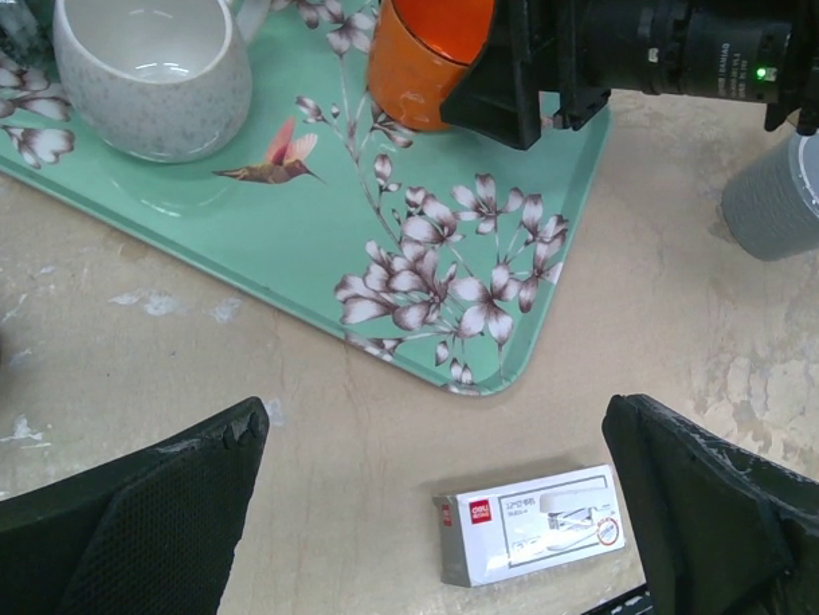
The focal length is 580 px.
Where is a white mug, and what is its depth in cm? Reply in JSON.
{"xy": [149, 36], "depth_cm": 32.1}
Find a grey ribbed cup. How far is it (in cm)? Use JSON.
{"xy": [800, 198], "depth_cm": 46.3}
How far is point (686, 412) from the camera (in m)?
0.46
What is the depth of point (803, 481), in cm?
9.3
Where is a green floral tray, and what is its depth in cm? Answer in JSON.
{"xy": [402, 245], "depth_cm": 40.1}
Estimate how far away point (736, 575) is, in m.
0.09
